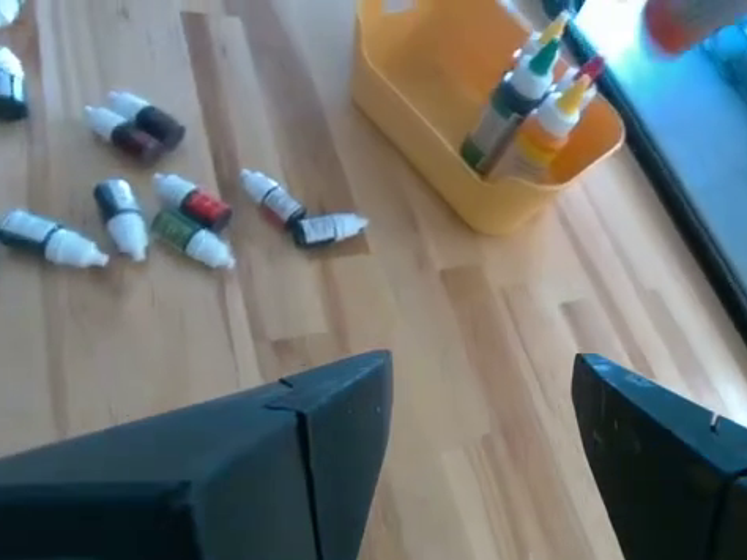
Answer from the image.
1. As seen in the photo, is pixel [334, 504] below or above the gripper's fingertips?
Below
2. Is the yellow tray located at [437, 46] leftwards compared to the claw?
Yes
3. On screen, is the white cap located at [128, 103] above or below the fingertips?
Above
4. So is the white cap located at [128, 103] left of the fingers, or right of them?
left
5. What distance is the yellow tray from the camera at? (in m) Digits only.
0.442
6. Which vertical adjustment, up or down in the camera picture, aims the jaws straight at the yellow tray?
up
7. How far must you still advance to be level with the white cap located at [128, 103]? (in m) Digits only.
0.238
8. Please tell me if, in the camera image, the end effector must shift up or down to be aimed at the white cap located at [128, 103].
up
